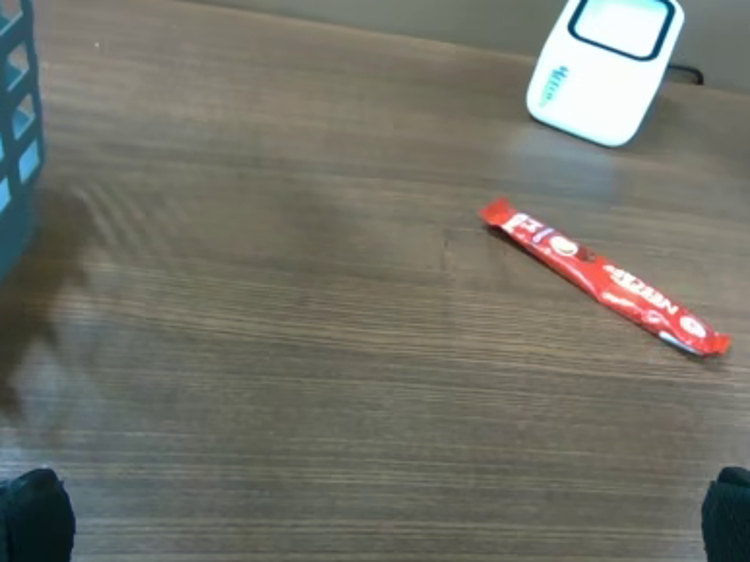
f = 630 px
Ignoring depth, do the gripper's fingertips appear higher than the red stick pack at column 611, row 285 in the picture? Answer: No
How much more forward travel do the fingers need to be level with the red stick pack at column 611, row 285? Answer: Roughly 25.0 centimeters
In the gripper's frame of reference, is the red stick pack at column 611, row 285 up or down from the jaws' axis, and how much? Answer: Down: 8.8 centimeters
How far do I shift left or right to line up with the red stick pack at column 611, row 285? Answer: Right: 12.2 centimeters
